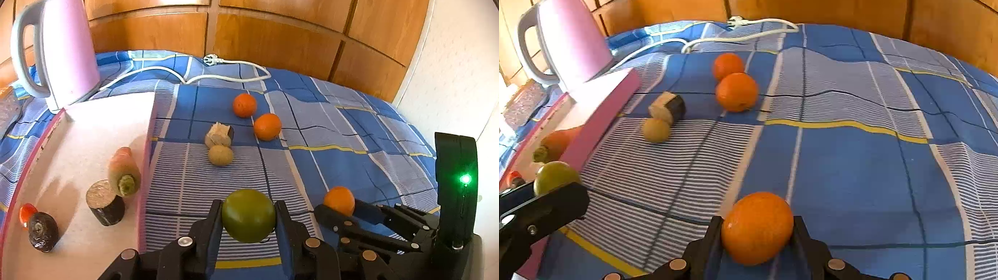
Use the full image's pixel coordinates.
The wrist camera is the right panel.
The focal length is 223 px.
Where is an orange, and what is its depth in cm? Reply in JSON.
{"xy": [757, 227], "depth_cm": 9.7}
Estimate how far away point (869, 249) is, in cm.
11.3
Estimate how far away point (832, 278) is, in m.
0.07
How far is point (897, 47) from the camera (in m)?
0.30
